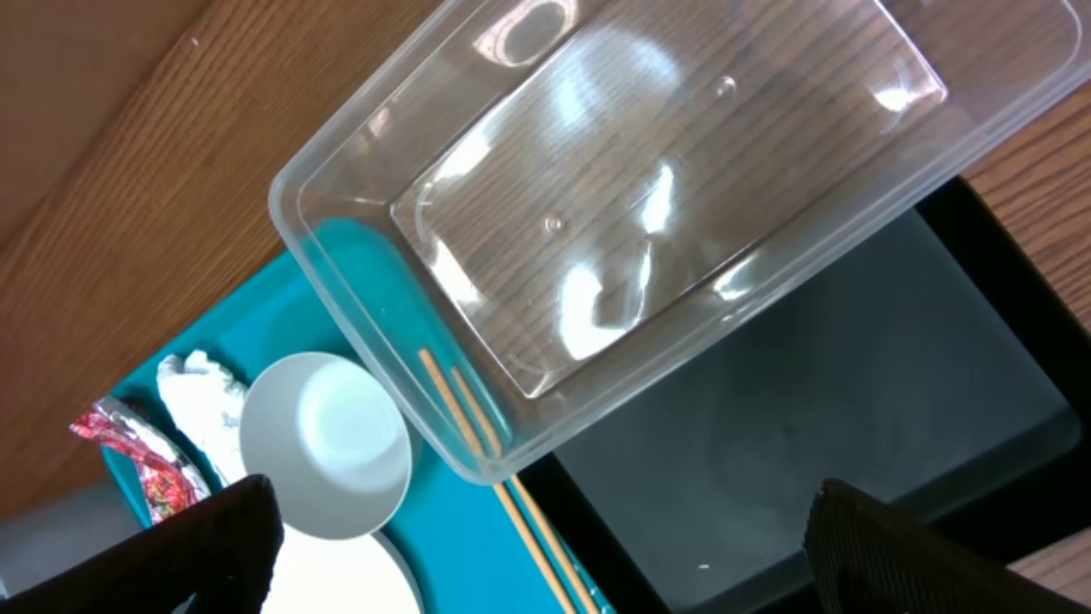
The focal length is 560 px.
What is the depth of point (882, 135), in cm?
29.3
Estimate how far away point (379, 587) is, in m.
0.390
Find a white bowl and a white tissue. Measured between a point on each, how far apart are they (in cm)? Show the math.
White bowl: pixel (324, 434), depth: about 38.7 cm
White tissue: pixel (202, 394), depth: about 38.4 cm
Gap across the image: about 9.0 cm
Depth gap = 38.7 - 38.4 = 0.3 cm
Straight-line distance = sqrt(gap across the image^2 + depth gap^2) = sqrt(9.0^2 + 0.3^2) = 9.0 cm
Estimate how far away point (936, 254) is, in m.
0.291
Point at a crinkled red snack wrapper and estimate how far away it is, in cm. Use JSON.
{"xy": [108, 425], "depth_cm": 39.2}
